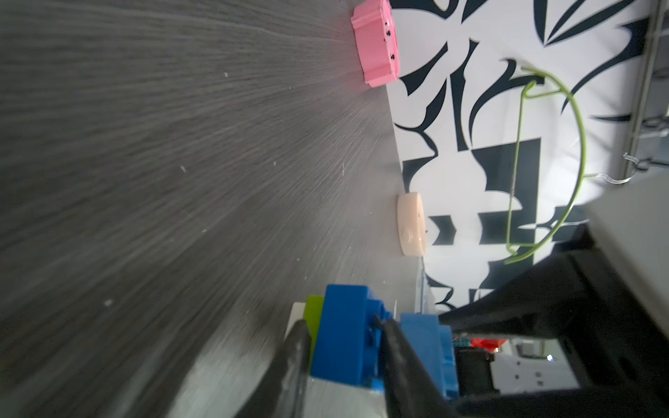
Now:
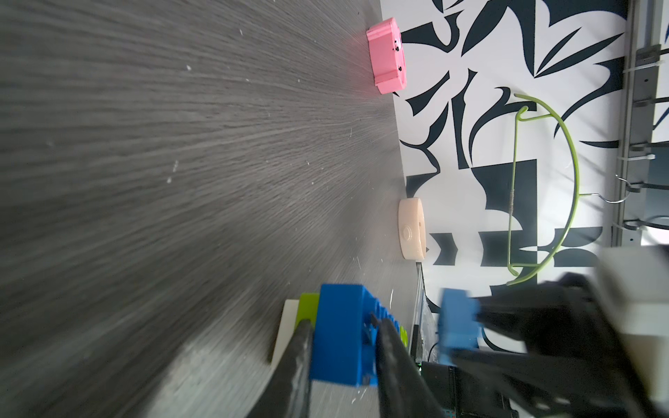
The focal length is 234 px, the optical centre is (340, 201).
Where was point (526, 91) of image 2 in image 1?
[534, 62]
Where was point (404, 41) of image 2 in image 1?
[394, 10]
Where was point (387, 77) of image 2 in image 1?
[379, 74]
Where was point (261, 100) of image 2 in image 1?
[227, 240]
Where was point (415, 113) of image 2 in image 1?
[410, 92]
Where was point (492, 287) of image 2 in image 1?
[490, 263]
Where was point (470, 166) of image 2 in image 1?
[470, 148]
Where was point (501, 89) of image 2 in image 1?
[506, 61]
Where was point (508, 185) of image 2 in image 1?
[510, 165]
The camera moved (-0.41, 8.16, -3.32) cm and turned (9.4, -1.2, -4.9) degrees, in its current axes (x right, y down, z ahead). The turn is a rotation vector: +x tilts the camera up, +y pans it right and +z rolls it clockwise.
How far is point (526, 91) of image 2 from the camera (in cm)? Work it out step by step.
Same point in image 1: (534, 62)
Lens distortion: small, but non-square pixels can throw off triangulation
Estimated depth: about 50.4 cm
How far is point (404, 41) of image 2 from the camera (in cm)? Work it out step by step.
Same point in image 1: (394, 10)
Lens distortion: small, but non-square pixels can throw off triangulation
Estimated depth: about 56.3 cm
